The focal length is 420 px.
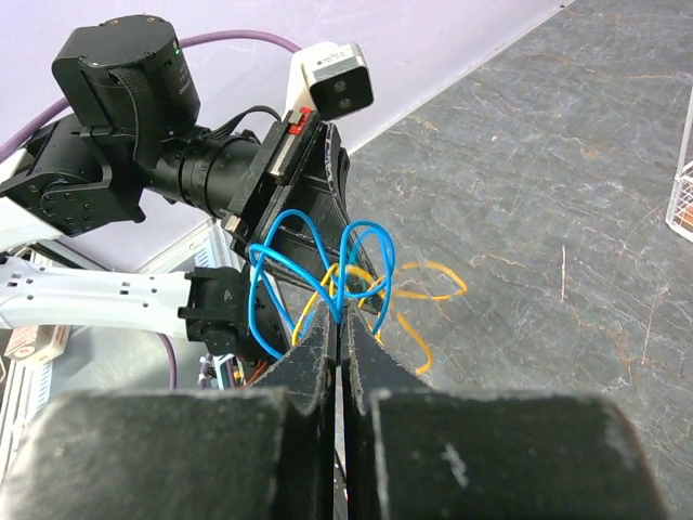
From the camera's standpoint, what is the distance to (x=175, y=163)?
0.279 m

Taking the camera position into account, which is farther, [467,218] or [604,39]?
[604,39]

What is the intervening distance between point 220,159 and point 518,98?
501 millimetres

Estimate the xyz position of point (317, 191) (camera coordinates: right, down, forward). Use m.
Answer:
(-0.017, -0.044, 0.270)

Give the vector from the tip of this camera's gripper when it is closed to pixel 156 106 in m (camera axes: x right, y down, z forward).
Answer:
(-0.109, -0.109, 0.099)

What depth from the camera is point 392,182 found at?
24.96 inches

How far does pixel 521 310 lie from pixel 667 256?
0.485 ft

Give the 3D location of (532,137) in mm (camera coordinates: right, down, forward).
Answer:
(251, -165, 562)

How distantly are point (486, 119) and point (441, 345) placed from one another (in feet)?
1.135

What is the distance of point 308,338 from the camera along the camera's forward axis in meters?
0.109

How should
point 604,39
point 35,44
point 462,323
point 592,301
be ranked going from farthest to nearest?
point 604,39 > point 35,44 > point 462,323 > point 592,301

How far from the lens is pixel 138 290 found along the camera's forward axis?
454 millimetres

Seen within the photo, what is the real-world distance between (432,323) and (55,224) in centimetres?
37.7

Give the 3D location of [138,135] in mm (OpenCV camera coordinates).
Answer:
(-126, -76, 257)

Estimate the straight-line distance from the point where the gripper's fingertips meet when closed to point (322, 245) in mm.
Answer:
111

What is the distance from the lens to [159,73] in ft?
0.776

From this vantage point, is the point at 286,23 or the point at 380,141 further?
the point at 380,141

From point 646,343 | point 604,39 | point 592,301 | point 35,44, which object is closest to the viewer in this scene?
point 646,343

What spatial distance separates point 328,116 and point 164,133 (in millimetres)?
114

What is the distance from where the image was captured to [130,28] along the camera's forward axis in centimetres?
24.3

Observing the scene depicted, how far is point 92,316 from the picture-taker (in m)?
0.444

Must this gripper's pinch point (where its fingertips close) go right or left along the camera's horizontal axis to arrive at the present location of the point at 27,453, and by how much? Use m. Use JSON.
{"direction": "left", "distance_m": 0.021}

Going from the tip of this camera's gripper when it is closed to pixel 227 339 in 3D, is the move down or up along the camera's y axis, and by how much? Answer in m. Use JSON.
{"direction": "down", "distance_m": 0.070}

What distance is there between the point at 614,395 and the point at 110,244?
2.762 ft

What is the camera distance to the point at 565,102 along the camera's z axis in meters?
0.568

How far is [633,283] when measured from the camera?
417 millimetres
